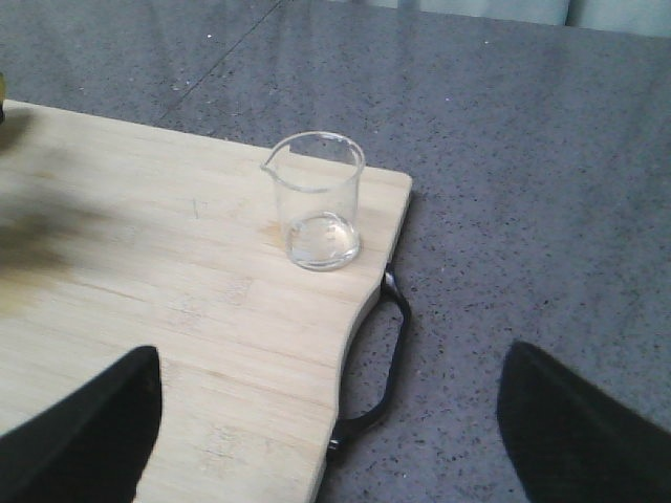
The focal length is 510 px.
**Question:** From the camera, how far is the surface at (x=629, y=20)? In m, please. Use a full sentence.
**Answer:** The distance between the lens and the surface at (x=629, y=20) is 0.545m.

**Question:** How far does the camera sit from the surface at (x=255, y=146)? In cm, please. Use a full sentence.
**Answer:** Relative to the camera, the surface at (x=255, y=146) sits at a depth of 36.4cm.

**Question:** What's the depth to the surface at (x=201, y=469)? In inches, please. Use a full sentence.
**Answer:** The depth of the surface at (x=201, y=469) is 8.0in.

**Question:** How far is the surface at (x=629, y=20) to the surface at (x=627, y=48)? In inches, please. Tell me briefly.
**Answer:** Straight-line distance, the surface at (x=629, y=20) to the surface at (x=627, y=48): 1.8in.

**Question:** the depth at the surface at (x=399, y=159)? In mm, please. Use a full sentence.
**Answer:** Looking through the camera, the surface at (x=399, y=159) is about 384mm away.

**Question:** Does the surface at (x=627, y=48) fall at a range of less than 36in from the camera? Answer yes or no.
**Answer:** Yes

